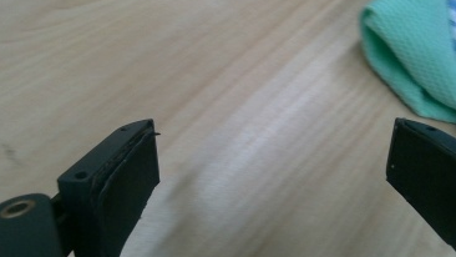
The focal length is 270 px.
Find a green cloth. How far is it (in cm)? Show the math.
Location: (405, 25)
Opposite edges: (367, 58), (451, 43)
Span in pixels = √((451 - 367)² + (58 - 43)²) = 85 px
True span ≈ 4.6 cm
Depth = focal length · true span / span in pixels = 270 · 4.6 / 85 = 14.6 cm
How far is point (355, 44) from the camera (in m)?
0.158
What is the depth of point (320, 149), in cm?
13.5
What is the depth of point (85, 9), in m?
0.166
